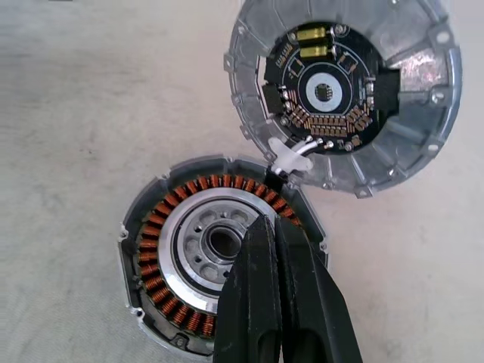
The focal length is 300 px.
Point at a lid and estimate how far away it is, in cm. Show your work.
Pixel: (346, 101)
Edge pixels: (232, 98), (459, 98)
Size in pixels = 459 - 232 = 227 px
Physical size ≈ 8.8 cm
Distance = focal length · physical size / size in pixels = 300 · 8.8 / 227 = 11.6 cm
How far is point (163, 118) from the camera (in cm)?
20.1
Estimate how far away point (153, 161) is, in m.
0.181
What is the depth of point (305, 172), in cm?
13.8
